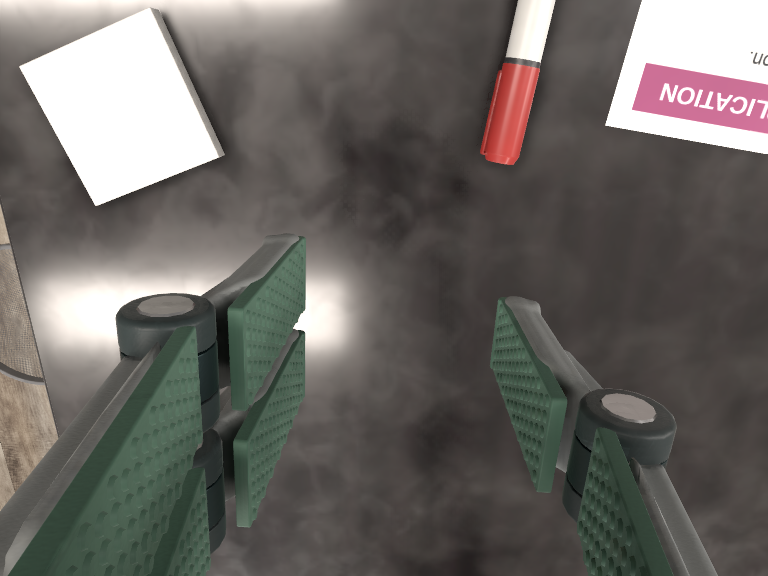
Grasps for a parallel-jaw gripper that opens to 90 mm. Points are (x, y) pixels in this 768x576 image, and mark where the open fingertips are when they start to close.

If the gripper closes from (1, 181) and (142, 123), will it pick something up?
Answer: No

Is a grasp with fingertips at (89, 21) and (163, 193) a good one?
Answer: Yes

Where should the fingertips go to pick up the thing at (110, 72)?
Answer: [[56, 142], [204, 79]]

